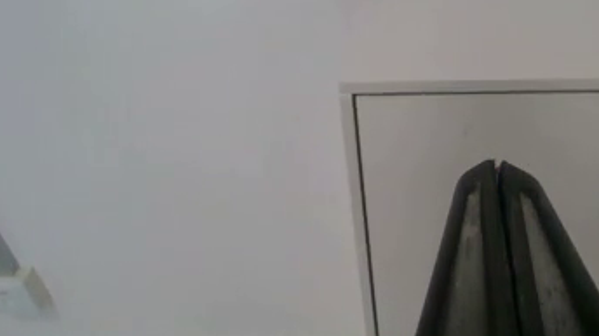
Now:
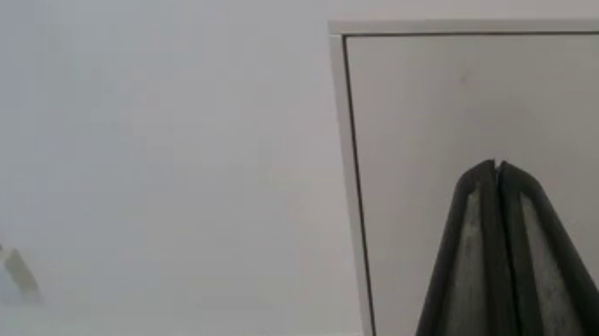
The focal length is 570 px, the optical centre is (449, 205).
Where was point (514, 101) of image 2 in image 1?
[513, 152]
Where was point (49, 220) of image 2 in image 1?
[67, 240]
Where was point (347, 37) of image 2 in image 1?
[357, 96]
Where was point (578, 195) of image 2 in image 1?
[574, 235]
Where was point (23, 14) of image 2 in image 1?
[48, 50]
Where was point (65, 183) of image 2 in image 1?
[83, 206]
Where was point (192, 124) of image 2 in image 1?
[206, 152]
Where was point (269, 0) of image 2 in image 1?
[281, 38]
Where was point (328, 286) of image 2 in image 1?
[334, 304]
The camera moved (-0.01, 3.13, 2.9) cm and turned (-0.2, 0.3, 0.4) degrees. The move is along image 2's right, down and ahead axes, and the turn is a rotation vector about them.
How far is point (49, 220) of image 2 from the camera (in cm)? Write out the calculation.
Match in image 1: (67, 240)
Lens distortion: small
With the camera's turn undone = (67, 240) rotated by (0.2, -0.3, -0.4) degrees = (63, 241)
Shift in y = 241 - 220 = 21 px
Pixels from centre = 241 - 205 = 36 px
Depth = (focal length * move down - pixels from centre * move ahead) / shift = (570 * 3.13 - 36 * 2.9) / 21 = (1784.1 - 104.4) / 21 = 1679.7 / 21 = 80.0 cm
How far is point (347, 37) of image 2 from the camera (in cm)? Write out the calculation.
Match in image 1: (357, 96)
Lens distortion: small
With the camera's turn undone = (357, 96) rotated by (0.2, -0.3, -0.4) degrees = (353, 94)
Shift in y = 94 - 37 = 57 px
Pixels from centre = 94 - 205 = -111 px
Depth = (focal length * move down - pixels from centre * move ahead) / shift = (570 * 3.13 - (-111) * 2.9) / 57 = (1784.1 - (-321.9)) / 57 = 2106 / 57 = 36.9 cm
